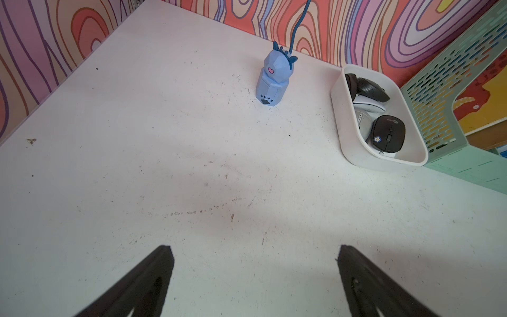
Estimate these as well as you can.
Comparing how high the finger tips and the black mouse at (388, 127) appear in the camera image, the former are lower.
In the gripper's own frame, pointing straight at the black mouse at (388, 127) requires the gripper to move down.
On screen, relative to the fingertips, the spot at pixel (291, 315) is lower.
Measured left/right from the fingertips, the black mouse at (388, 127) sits 28 centimetres to the right.
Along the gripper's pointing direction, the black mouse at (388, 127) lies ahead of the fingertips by 30 centimetres.
